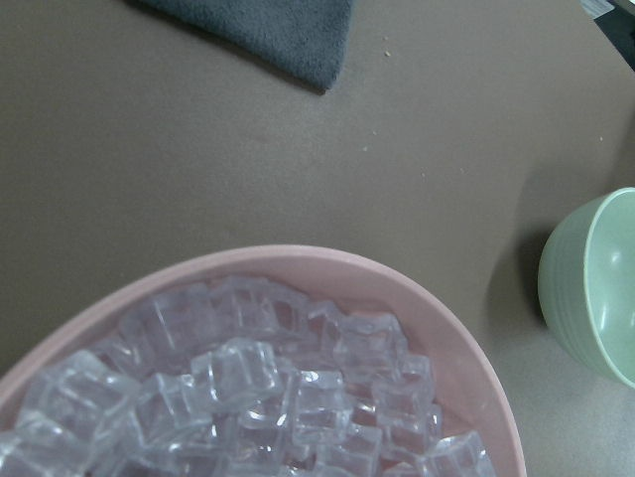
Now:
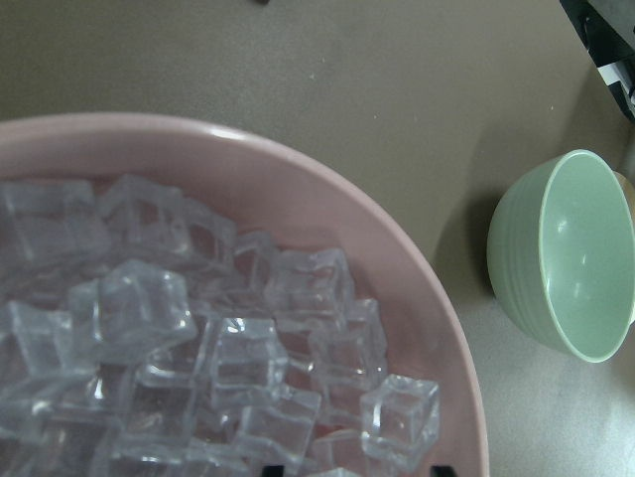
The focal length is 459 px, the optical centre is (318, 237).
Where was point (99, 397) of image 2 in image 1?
[213, 436]
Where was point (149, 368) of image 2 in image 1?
[247, 413]
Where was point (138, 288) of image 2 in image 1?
[240, 357]
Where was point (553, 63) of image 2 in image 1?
[599, 94]
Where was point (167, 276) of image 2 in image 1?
[259, 345]
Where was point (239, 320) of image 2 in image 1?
[314, 373]
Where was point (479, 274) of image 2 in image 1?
[532, 308]
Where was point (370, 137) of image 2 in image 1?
[420, 193]
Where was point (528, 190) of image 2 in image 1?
[573, 231]
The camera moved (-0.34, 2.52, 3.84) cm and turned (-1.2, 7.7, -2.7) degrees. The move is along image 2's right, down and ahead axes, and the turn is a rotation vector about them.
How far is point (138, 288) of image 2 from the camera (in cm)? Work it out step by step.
Match in image 1: (240, 357)
Lens distortion: small
Corrected for the turn = (240, 357) rotated by (1.2, -7.7, 2.7) degrees = (170, 345)
Parallax in y = 345 − 288 = 57 px
Pixels from centre = 345 − 237 = 108 px
Depth = (focal length × move down − pixels from centre × move ahead) ÷ parallax = (459 × 2.52 − 108 × 3.84) ÷ 57 = (1156.68 − 414.72) ÷ 57 = 741.96 ÷ 57 = 13.0 cm
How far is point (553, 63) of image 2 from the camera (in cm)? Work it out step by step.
Match in image 1: (599, 94)
Lens distortion: small
Corrected for the turn = (599, 94) rotated by (1.2, -7.7, 2.7) degrees = (528, 105)
Parallax in y = 105 − 63 = 42 px
Pixels from centre = 105 − 237 = -132 px
Depth = (focal length × move down − pixels from centre × move ahead) ÷ parallax = (459 × 2.52 − (-132) × 3.84) ÷ 42 = (1156.68 − (-506.88)) ÷ 42 = 1663.56 ÷ 42 = 39.6 cm
